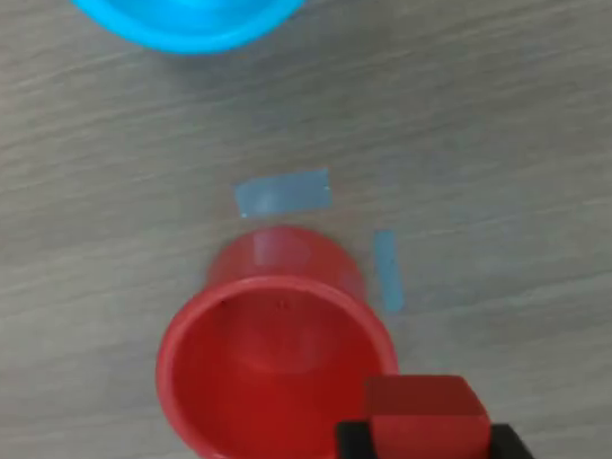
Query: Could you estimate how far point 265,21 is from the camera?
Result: 9 in
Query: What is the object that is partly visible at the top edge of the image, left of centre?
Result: A blue cup or bowl
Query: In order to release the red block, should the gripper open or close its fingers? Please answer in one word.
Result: Open
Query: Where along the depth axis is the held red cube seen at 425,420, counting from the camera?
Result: 6 in
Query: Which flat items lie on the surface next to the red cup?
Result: Two light blue strips
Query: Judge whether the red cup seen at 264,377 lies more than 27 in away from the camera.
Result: No
